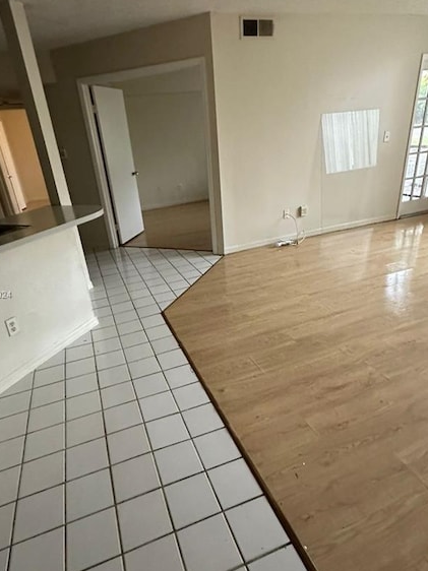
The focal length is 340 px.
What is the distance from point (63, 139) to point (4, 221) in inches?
91.1

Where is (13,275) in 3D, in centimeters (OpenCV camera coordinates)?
(-120, -5, 200)

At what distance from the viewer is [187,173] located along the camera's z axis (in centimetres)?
733

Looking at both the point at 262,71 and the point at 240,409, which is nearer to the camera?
the point at 240,409

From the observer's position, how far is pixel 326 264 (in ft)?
11.4

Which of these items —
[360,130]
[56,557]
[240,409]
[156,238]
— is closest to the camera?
[56,557]

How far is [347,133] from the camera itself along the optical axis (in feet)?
13.5

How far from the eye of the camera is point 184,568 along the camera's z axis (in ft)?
3.53

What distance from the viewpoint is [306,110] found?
12.6ft

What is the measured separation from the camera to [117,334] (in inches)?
97.8

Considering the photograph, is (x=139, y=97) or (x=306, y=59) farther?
(x=139, y=97)

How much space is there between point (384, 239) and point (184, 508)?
3761 millimetres

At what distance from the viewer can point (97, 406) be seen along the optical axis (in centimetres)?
179

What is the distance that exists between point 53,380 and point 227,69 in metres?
3.21

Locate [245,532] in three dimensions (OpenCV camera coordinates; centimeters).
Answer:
(11, 87, 117)

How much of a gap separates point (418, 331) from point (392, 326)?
15 cm

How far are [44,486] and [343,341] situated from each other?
183cm

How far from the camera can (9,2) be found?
7.92 feet

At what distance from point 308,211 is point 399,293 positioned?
1.79 meters

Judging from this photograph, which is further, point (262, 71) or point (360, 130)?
point (360, 130)

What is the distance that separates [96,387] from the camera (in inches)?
76.2

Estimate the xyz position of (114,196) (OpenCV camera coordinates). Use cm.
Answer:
(-131, -115, 442)

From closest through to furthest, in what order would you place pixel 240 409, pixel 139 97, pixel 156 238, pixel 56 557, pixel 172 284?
pixel 56 557
pixel 240 409
pixel 172 284
pixel 156 238
pixel 139 97
